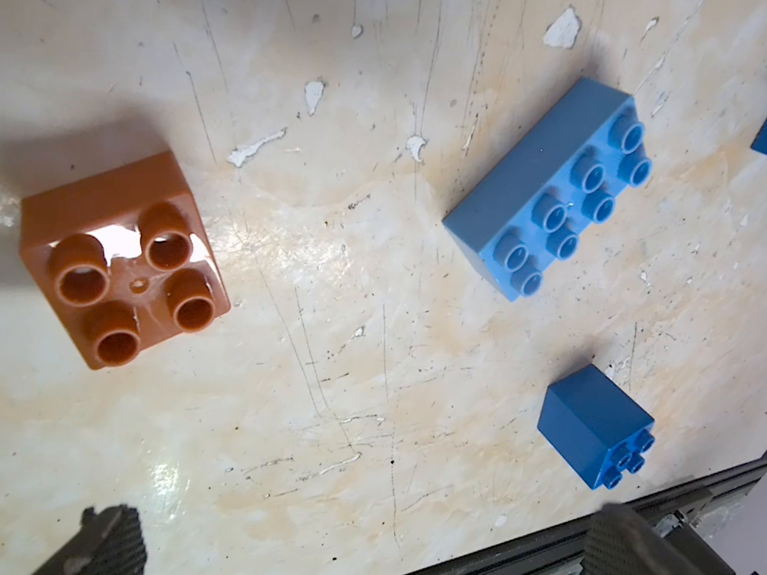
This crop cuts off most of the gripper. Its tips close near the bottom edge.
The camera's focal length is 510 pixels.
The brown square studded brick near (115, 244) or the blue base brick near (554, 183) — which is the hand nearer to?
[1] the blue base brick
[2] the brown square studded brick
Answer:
2
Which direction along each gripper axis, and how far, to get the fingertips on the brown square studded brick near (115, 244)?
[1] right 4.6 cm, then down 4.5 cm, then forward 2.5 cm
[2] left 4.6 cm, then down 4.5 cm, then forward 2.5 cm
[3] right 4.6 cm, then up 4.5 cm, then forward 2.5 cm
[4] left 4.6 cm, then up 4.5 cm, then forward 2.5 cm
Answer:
4
